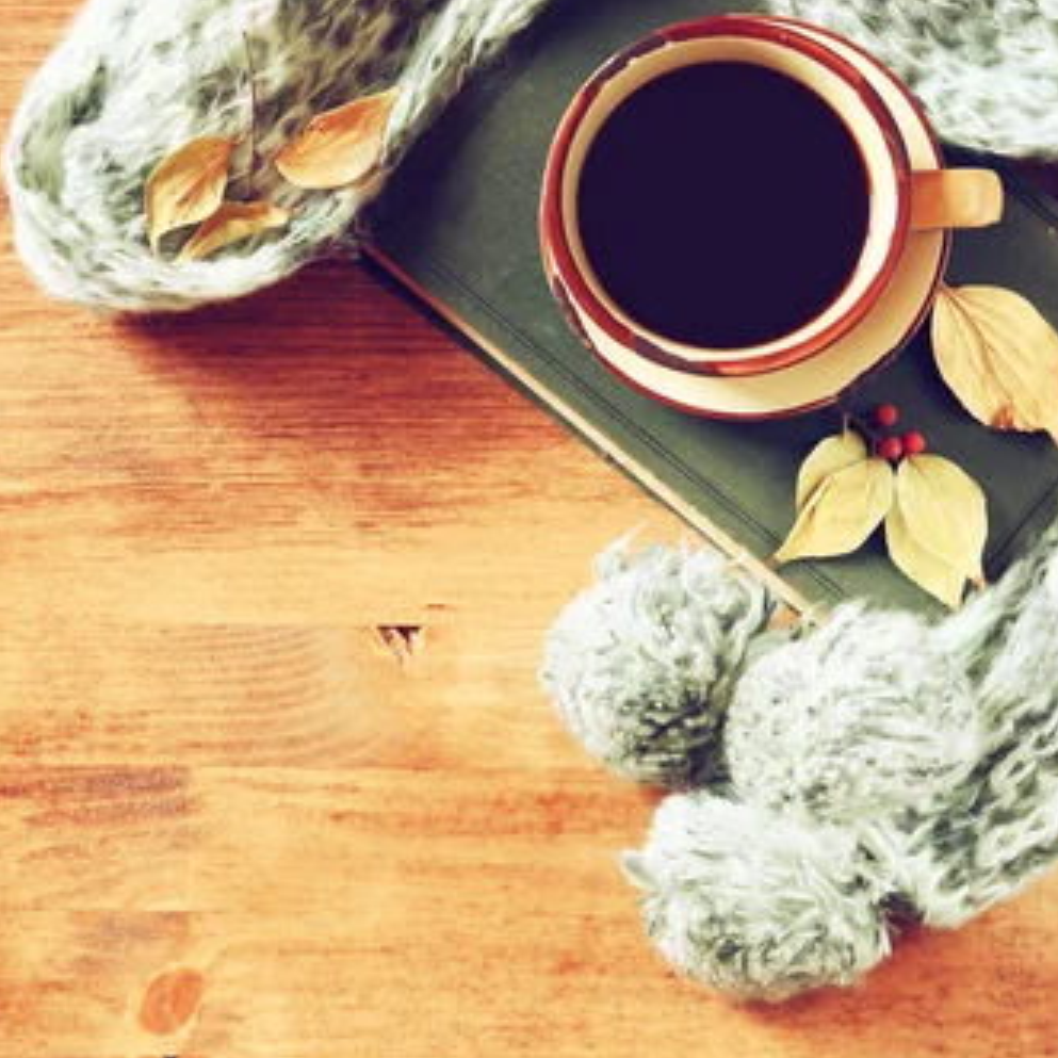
Prompt: Give the depth of the coffee cup at pixel <749, 215> relative to the camera. Round it.
Response: 58 cm.

Prompt: Any idea how far the saucer at pixel <842, 353> is from the yellow leaf at pixel <1002, 359>? Round it.
Response: 5 cm.

Prompt: Is the black coffee at pixel <723, 206>'s width under 14 cm?
Response: Yes.

